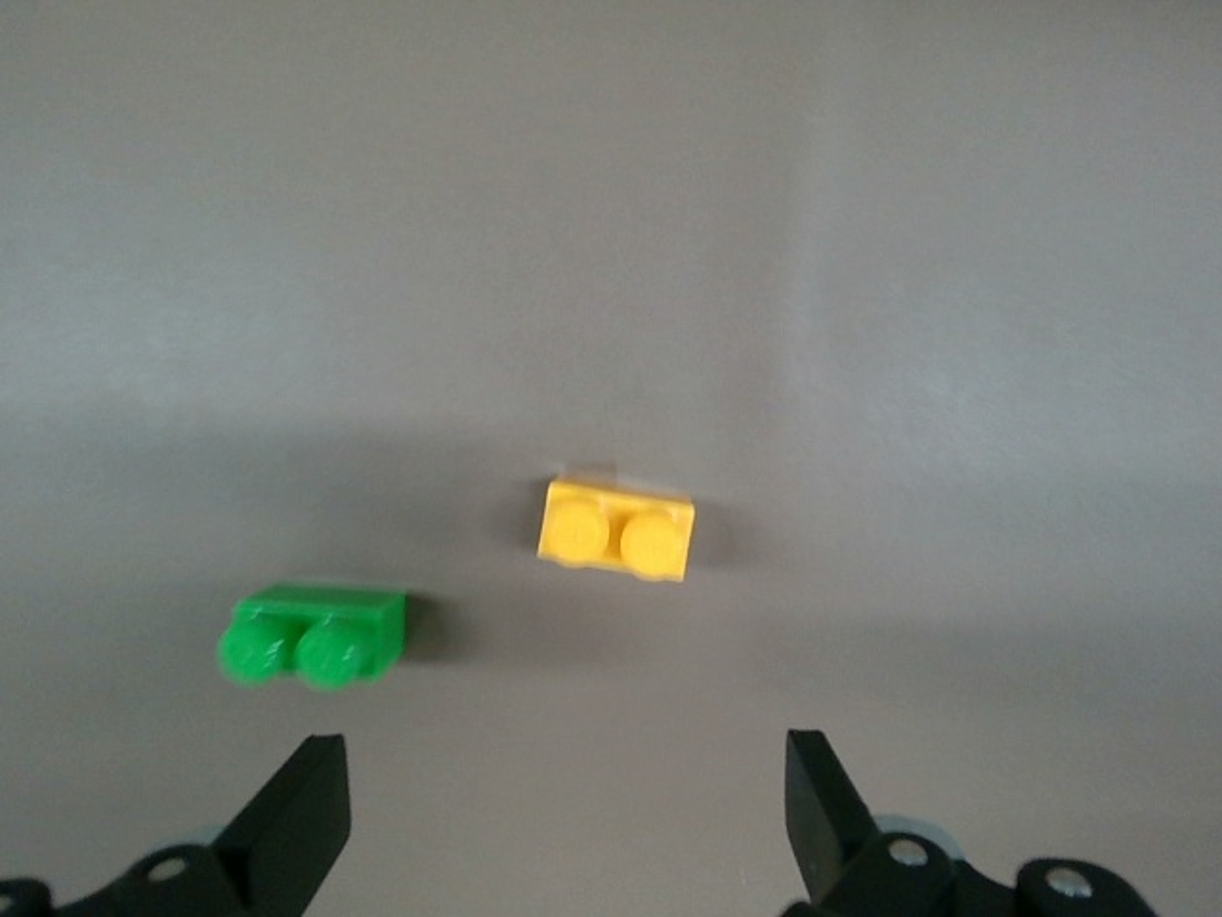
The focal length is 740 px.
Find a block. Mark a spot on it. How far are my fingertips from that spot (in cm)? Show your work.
Where the fingertips would meet: at (570, 746), depth ≈ 16.4 cm
Block: at (604, 526), depth ≈ 30.1 cm
Forward = object depth − fingertip depth = 30.1 − 16.4 = 13.7 cm
Right of the fingertips ≈ 0.5 cm
Down from the fingertips ≈ -3.8 cm
Distance = √(forward² + right² + down²) = √(13.7² + 0.5² + (-3.8)²) = 14.2 cm
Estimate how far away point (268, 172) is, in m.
0.34
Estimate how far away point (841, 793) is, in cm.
12.1
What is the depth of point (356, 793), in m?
0.36
